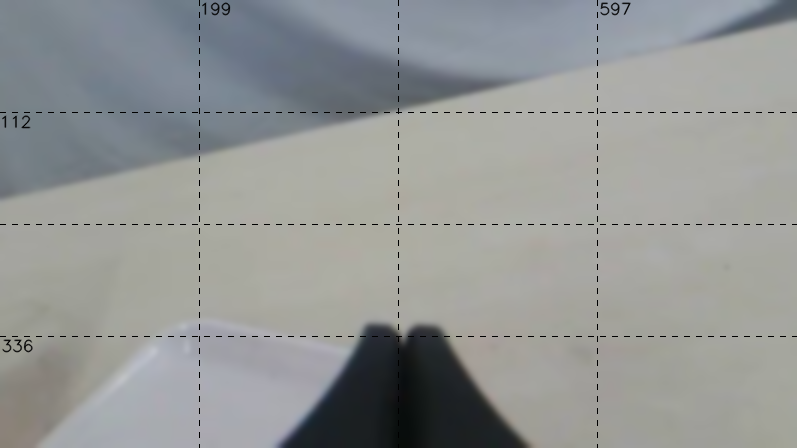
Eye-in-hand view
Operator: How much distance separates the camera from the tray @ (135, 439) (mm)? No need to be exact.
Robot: 387 mm
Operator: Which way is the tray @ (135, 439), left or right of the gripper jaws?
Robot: Left
